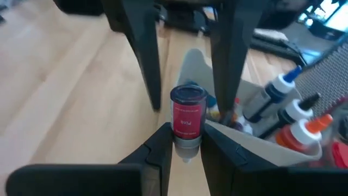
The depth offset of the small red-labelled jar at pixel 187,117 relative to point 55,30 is -10.4in.
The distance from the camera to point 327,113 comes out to 11.3in.
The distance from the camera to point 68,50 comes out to 12.8in.
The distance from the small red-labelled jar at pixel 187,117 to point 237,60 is 1.8in.
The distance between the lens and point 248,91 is 12.4in.
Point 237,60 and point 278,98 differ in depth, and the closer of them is point 237,60.
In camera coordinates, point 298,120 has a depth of 9.0in.
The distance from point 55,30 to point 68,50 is 2.7in.
